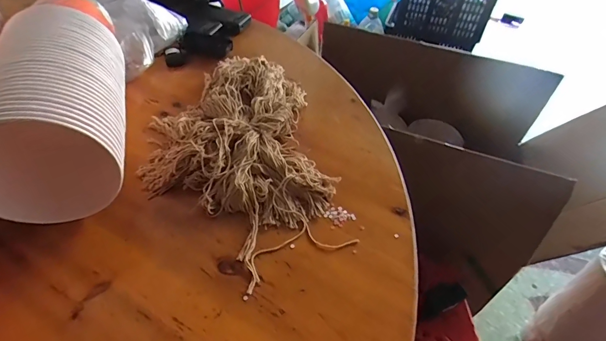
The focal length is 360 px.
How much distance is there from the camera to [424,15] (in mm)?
1821

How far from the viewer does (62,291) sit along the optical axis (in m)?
0.408

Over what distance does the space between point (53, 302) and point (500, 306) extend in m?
1.310

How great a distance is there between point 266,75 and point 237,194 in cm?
23.4

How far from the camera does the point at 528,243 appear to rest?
2.579 ft

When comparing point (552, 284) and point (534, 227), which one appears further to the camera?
point (552, 284)

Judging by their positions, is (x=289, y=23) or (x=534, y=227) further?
(x=289, y=23)

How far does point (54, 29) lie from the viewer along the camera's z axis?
18.59 inches

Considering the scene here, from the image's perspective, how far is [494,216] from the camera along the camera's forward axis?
77.9 cm

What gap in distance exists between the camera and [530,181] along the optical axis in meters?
0.675

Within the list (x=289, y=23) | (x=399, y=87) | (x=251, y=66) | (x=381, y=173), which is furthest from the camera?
(x=289, y=23)

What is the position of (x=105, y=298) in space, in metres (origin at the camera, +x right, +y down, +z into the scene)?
(-0.220, 0.143, 0.406)

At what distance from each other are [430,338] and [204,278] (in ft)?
1.534

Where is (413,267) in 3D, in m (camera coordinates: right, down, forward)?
(0.139, 0.123, 0.458)

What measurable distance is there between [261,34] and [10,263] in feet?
2.173

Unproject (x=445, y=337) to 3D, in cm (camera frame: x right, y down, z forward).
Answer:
(26.3, 30.8, 67.2)

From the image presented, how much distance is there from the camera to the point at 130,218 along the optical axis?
482mm

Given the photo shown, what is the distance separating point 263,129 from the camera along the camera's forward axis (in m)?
0.564

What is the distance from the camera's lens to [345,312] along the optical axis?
0.412 metres

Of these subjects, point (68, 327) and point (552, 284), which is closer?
point (68, 327)

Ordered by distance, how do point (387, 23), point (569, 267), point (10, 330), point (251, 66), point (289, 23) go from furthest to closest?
point (289, 23) → point (387, 23) → point (569, 267) → point (251, 66) → point (10, 330)

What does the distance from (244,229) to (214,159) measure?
11.2 cm

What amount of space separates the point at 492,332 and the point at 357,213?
919 mm
